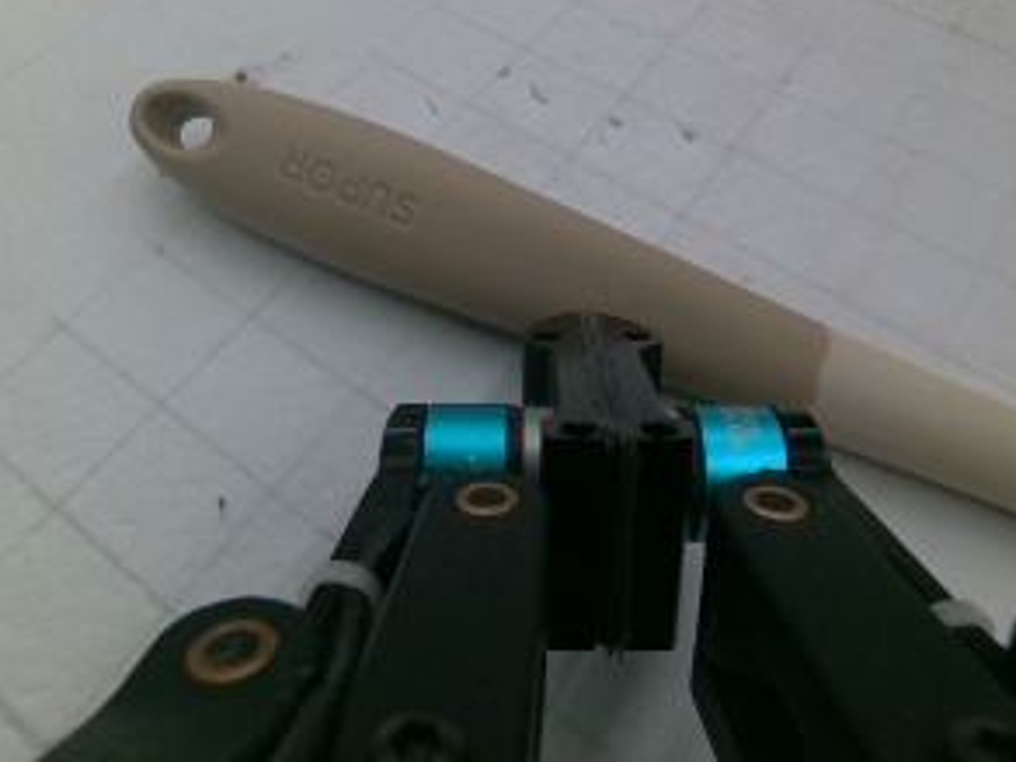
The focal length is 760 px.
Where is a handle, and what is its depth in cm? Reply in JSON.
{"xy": [335, 186], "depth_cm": 11.6}
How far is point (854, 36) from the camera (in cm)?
15.9
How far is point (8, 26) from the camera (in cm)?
15.9
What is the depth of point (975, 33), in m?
0.159
